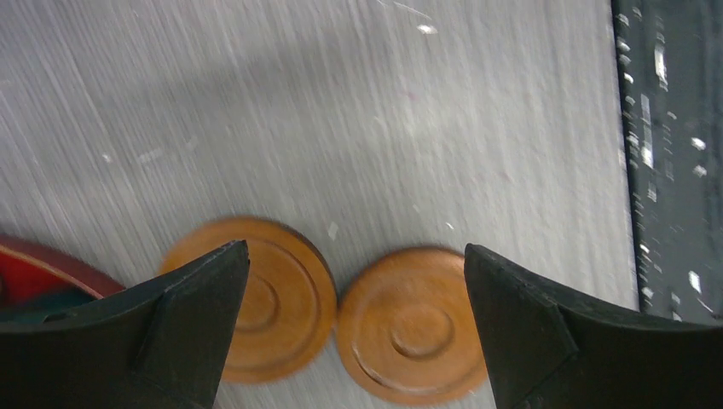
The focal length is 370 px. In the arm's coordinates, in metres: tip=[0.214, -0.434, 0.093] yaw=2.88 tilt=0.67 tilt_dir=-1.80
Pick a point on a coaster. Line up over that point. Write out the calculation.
Coaster: at (287, 314)
Spot straight below the gripper: (359, 212)
Offset right in the picture ≈ -0.044 m
Offset up in the picture ≈ -0.063 m
Picture right, in the arm's axes = (cos(yaw), sin(yaw)) = (cos(2.88), sin(2.88)) = (-0.966, 0.259)
Picture up, in the arm's axes = (-sin(yaw), cos(yaw)) = (-0.259, -0.966)
Move = offset right × picture right + offset up × picture up = -0.044 × (-0.966, 0.259) + (-0.063) × (-0.259, -0.966) = (0.059, 0.049) m
New position = tip + move = (0.214, -0.434) + (0.059, 0.049) = (0.273, -0.385) m
Distance to move = √(0.059² + 0.049²) = 0.077 m
Lined up before the move (within 0.02 m)? 0.077 ≥ 0.02, so no
